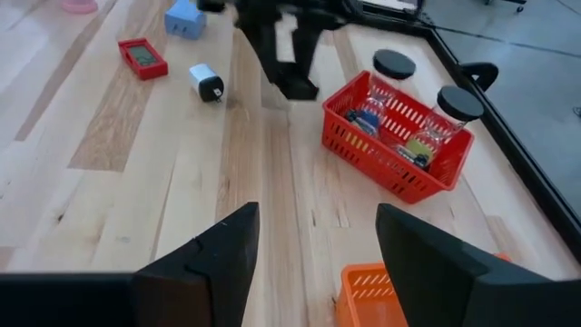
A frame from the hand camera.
<question>How far left or right of the fingertips is the rectangle at x=298, y=86?</question>
<answer>Left 4 mm.</answer>
<question>distance from camera to the rectangle at x=298, y=86?</question>
<answer>Roughly 303 mm.</answer>
<question>camera image wise should i go up or down to be aiming at the rectangle at x=298, y=86</question>
<answer>Up.</answer>
